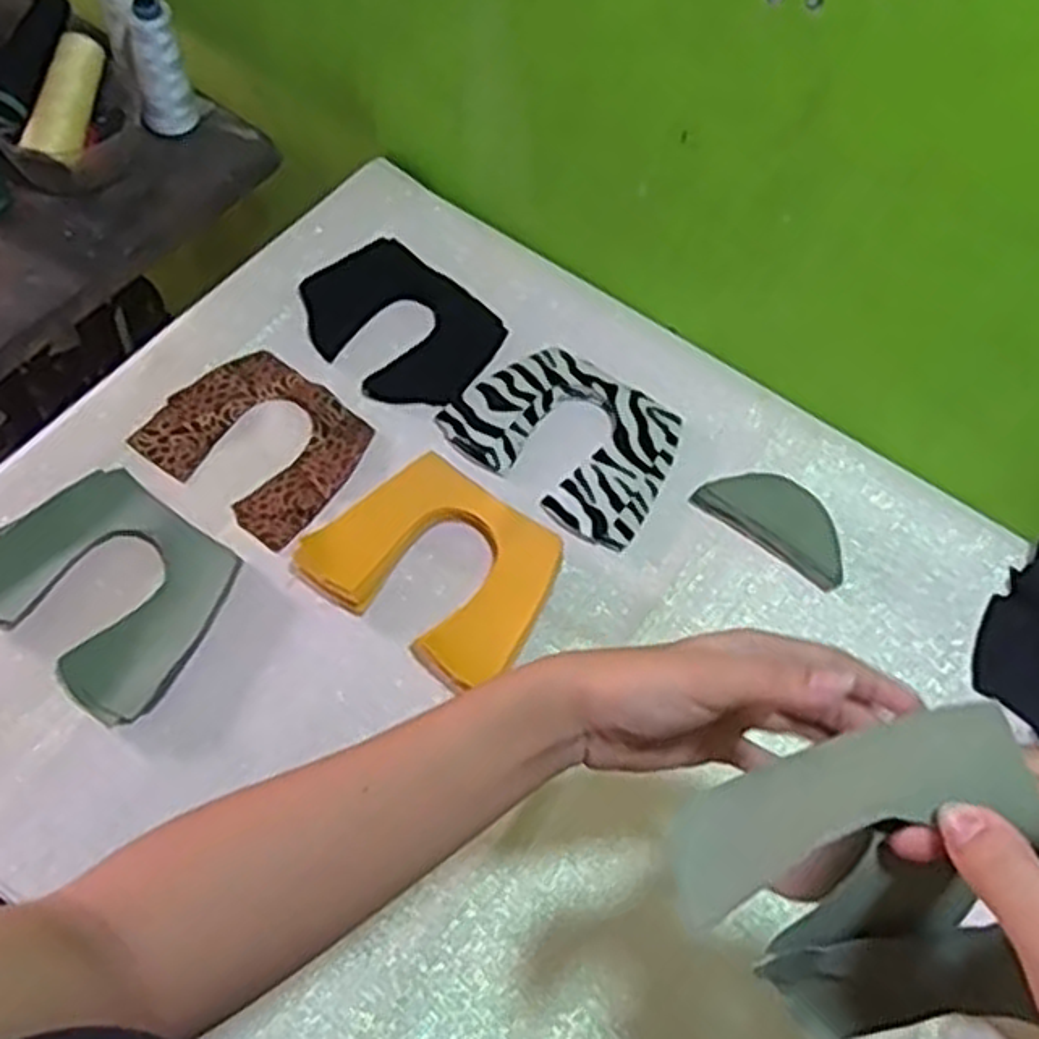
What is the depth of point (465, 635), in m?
0.68
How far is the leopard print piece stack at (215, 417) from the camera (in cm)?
73.8
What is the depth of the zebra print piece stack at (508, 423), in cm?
76.1
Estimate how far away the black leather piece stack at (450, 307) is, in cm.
80.2
